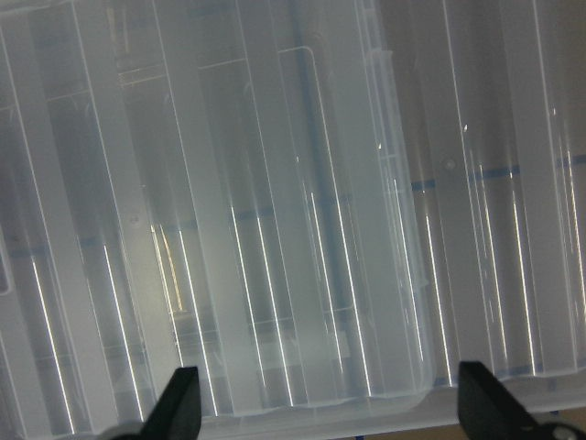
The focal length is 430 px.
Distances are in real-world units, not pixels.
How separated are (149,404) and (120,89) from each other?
25.8 centimetres

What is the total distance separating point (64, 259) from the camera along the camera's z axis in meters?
0.348

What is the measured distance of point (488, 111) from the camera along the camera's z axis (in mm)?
313

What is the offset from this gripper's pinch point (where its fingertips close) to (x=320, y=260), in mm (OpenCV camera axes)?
(8, -26, 172)

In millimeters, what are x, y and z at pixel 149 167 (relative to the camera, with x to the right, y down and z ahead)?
(-114, -41, 335)

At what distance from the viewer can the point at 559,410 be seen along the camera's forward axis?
0.329 m

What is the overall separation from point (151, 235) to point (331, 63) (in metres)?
0.193

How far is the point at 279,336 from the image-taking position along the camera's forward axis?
0.341 meters

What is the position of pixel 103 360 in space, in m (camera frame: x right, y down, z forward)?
(-0.161, 0.118, 0.356)

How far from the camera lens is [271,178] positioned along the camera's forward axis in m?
0.329

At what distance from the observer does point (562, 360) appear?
32.4 centimetres

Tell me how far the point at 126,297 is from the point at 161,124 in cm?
14.3

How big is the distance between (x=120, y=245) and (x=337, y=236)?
175mm

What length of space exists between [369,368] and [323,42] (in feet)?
0.830

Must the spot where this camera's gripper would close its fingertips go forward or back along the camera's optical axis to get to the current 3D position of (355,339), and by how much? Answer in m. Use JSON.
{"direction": "forward", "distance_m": 0.176}

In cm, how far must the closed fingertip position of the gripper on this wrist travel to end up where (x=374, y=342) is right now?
18.6

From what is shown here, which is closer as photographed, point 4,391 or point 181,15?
point 181,15

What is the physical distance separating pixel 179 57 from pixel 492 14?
231mm

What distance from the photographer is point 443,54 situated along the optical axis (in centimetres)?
31.2

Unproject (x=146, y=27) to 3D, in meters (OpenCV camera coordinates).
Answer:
(-0.112, -0.146, 0.323)

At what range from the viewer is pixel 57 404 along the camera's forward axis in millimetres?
361

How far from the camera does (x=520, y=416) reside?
11.1 centimetres

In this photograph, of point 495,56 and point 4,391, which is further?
point 4,391

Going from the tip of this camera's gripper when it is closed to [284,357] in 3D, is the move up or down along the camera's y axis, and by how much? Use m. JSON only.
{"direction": "down", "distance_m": 0.052}
